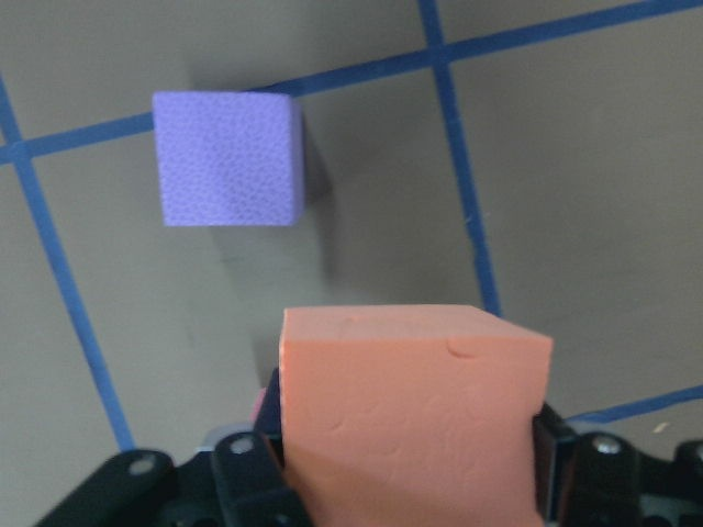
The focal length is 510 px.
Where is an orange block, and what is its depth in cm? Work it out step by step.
Position in the image: (411, 403)
Edges: (282, 416), (532, 416)
Size in the image = 532 - 282 = 250 px
Real size ≈ 5.9 cm
Depth = focal length · real size / size in the image = 510 · 5.9 / 250 = 12.0 cm
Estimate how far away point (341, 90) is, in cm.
28.1
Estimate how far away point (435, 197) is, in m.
0.293
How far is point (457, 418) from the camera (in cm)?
12.0
